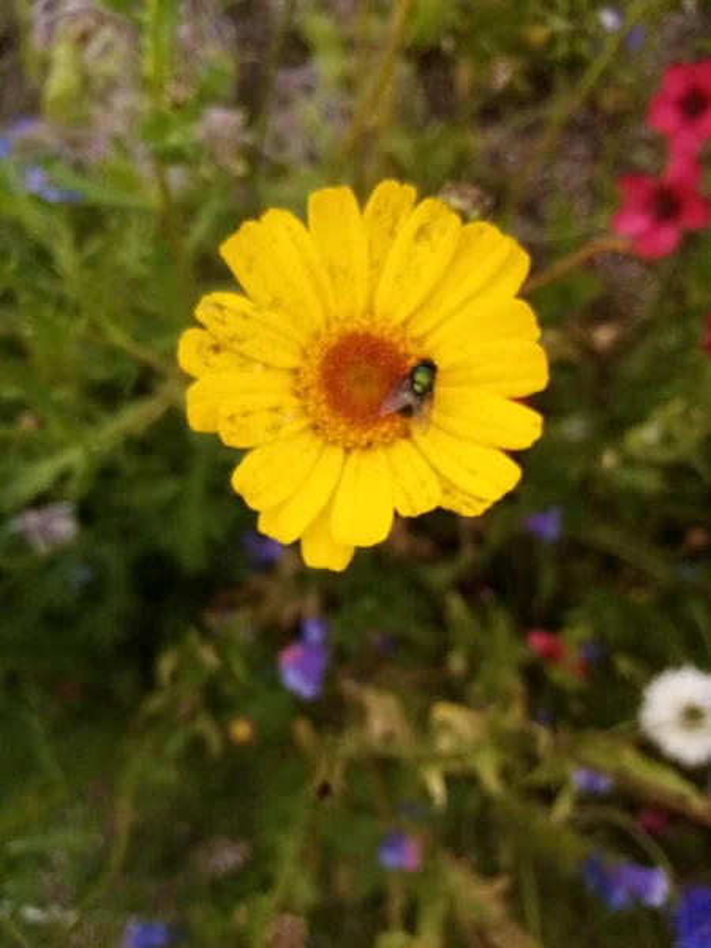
1. To grasp the orange flower center at (356, 383), what opening width is needed, in millimetres? Number only.
19
2. How wide does the hand have to open to take the yellow petal at (342, 248), in millimetres? Number only.
7
3. For a two-finger grasp, how wide is the yellow flower at (356, 359), in millimetres? Number only.
54
4. The yellow petal at (342, 248) — how long is it, in millimetres? Number only.
19
